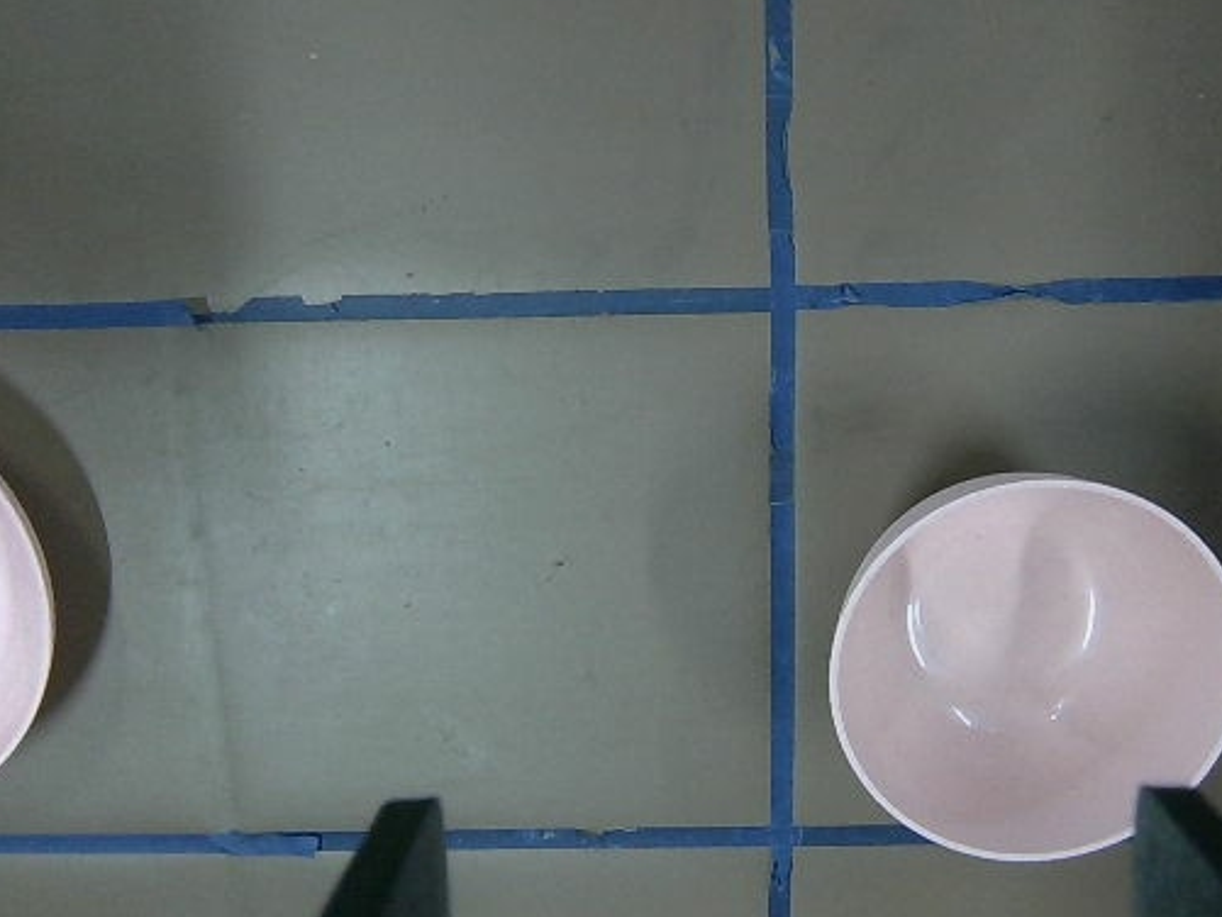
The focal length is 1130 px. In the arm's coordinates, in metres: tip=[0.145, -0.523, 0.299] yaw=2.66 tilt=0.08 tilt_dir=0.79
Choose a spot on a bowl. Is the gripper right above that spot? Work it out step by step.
Bowl: pixel (1037, 664)
Where the gripper would land: (746, 430)
Error right in the image: about 0.121 m
Error up in the image: about -0.102 m
Image right, in the arm's axes = (cos(yaw), sin(yaw)) = (cos(2.66), sin(2.66)) = (-0.886, 0.463)
Image up, in the arm's axes = (-sin(yaw), cos(yaw)) = (-0.463, -0.886)
Move = error right * image right + error up * image up = 0.121 * (-0.886, 0.463) + (-0.102) * (-0.463, -0.886) = (-0.060, 0.146) m
New position = tip + move = (0.145, -0.523) + (-0.060, 0.146) = (0.085, -0.377) m
Distance to move = sqrt((-0.060)^2 + 0.146^2) = 0.158 m
Lined up (within 0.02 m)? 0.158 >= 0.02, so no
